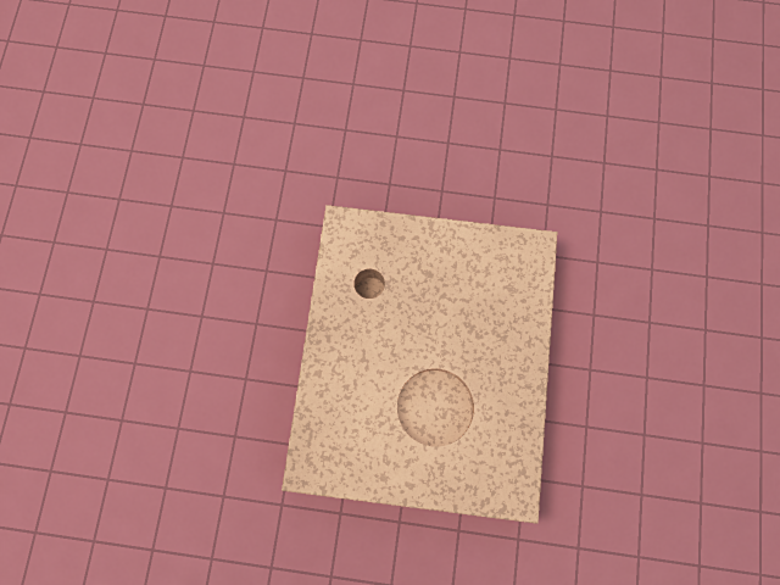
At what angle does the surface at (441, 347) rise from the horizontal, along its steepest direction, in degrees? 0°
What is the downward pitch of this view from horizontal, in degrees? 76°
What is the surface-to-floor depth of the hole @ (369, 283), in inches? 0.6 inches
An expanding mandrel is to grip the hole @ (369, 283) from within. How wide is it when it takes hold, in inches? 0.6 inches
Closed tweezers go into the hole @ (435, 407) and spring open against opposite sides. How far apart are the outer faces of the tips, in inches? 1.3 inches
